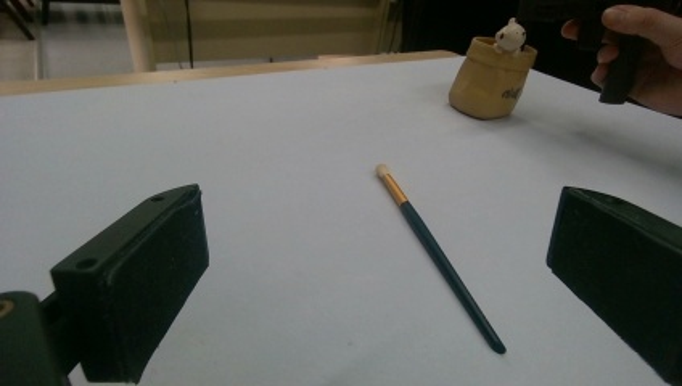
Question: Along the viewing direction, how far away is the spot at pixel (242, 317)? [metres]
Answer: 0.163

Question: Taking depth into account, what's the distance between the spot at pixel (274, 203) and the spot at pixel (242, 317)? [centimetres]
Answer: 8.6

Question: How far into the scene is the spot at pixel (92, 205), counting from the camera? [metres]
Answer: 0.208

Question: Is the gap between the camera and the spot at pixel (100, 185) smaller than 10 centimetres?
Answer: no

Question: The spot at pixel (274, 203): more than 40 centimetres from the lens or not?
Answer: no

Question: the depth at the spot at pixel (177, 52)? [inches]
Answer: 55.9

